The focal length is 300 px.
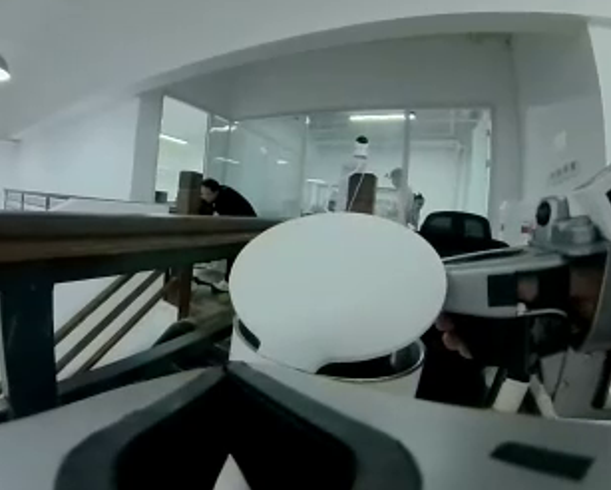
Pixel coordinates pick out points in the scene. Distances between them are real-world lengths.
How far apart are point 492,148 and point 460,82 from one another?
753 millimetres

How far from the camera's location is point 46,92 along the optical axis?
2.793 metres

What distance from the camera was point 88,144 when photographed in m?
3.024

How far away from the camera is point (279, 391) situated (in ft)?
0.301

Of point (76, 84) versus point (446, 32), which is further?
point (76, 84)

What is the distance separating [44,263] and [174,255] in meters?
0.195

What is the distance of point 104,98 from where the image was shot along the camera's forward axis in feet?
8.263

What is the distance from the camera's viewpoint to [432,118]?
11.167 feet

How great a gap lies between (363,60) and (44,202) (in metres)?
4.977

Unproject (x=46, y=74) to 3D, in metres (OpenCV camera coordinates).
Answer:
(-3.455, -2.380, 2.723)

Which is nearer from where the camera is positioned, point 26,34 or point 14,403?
point 14,403

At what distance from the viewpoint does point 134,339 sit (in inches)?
78.48

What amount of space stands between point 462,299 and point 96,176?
3.927 meters

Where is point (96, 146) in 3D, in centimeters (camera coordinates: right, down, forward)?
(-251.8, -121.0, 294.9)

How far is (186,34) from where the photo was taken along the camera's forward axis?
1.927 meters

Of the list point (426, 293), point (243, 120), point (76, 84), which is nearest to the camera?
point (426, 293)

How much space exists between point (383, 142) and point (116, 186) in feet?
10.420

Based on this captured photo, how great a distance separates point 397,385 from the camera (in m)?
0.172

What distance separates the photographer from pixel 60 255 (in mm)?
245

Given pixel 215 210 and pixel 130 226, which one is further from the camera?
pixel 215 210

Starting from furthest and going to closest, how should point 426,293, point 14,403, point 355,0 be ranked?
point 355,0 > point 14,403 > point 426,293

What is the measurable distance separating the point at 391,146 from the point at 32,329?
3759 millimetres

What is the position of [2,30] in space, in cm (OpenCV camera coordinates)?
(-384.0, -288.8, 205.3)
